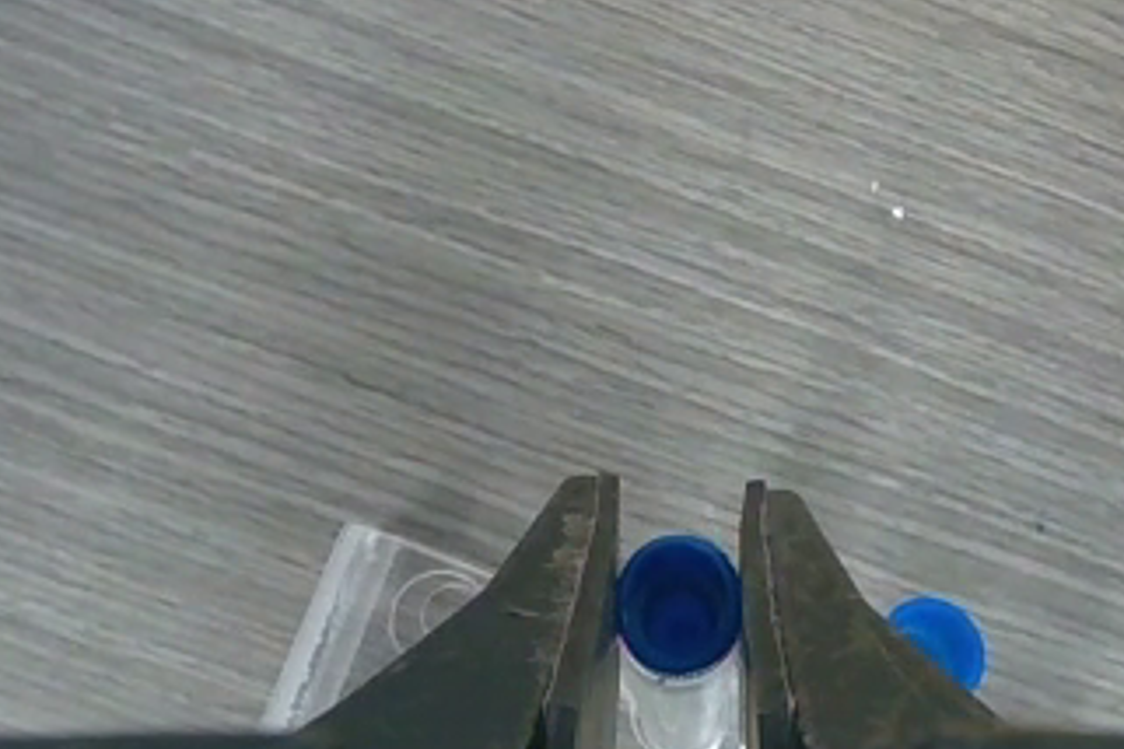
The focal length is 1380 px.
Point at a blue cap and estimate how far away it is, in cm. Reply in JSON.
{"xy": [681, 582], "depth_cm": 12.8}
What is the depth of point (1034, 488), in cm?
24.6
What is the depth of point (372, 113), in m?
0.24
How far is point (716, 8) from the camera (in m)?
0.25
